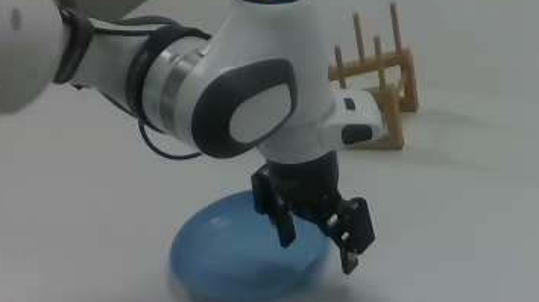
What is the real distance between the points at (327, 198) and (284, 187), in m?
0.048
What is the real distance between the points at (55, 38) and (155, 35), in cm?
20.1
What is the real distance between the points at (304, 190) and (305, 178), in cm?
1.6
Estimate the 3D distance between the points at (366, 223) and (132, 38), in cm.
31.1
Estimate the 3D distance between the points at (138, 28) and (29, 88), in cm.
22.4
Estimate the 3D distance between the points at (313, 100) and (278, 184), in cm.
11.3
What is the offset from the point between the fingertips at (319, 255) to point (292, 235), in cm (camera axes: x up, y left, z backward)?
2.0, 3.3, -2.1
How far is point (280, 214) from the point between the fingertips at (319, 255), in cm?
7.3
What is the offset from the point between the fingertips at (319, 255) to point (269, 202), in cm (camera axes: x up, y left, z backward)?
6.1, 5.7, -0.1
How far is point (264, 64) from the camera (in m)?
0.821
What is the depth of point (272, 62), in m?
0.826
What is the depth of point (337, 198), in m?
0.980
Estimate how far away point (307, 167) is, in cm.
93.1
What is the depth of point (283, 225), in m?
1.053
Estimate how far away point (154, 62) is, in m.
0.829
